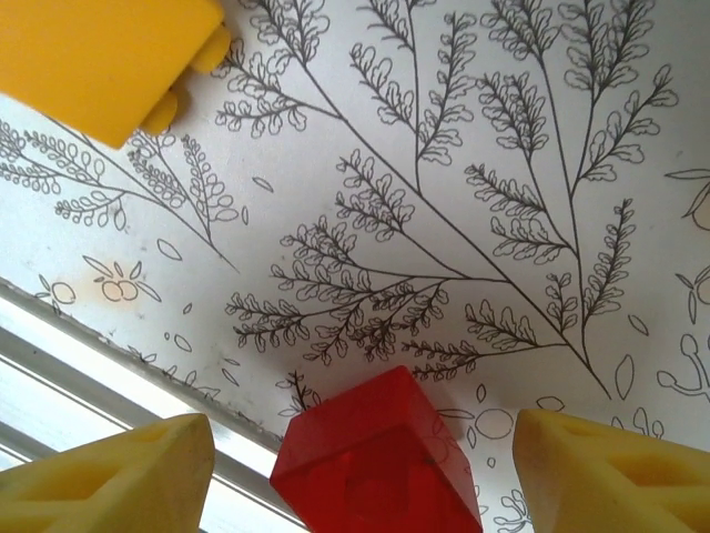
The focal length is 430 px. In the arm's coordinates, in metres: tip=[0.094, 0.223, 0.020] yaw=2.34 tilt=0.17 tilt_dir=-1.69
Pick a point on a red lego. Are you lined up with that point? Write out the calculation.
Red lego: at (377, 460)
Going straight down, the gripper lands at: (363, 431)
Error right in the picture ≈ 0.004 m
Error up in the picture ≈ 0.001 m
Picture right, in the arm's axes = (cos(yaw), sin(yaw)) = (cos(2.34), sin(2.34)) = (-0.696, 0.718)
Picture up, in the arm's axes = (-sin(yaw), cos(yaw)) = (-0.718, -0.696)
Move = error right × picture right + error up × picture up = 0.004 × (-0.696, 0.718) + 0.001 × (-0.718, -0.696) = (-0.004, 0.002) m
Target = tip + move = (0.094, 0.223) + (-0.004, 0.002) = (0.090, 0.225) m
Distance to move = √((-0.004)² + 0.002²) = 0.004 m
Lined up (within 0.02 m)? 0.004 < 0.02, so yes
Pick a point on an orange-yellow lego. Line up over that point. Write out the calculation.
Orange-yellow lego: at (105, 61)
Going straight down, the gripper lands at: (363, 431)
Error right in the picture ≈ -0.039 m
Error up in the picture ≈ 0.074 m
Picture right, in the arm's axes = (cos(yaw), sin(yaw)) = (cos(2.34), sin(2.34)) = (-0.696, 0.718)
Picture up, in the arm's axes = (-sin(yaw), cos(yaw)) = (-0.718, -0.696)
Move = error right × picture right + error up × picture up = -0.039 × (-0.696, 0.718) + 0.074 × (-0.718, -0.696) = (-0.026, -0.080) m
Target = tip + move = (0.094, 0.223) + (-0.026, -0.080) = (0.068, 0.143) m
Distance to move = √((-0.026)² + (-0.080)²) = 0.084 m
Lined up already (within 0.02 m)? 0.084 ≥ 0.02, so no
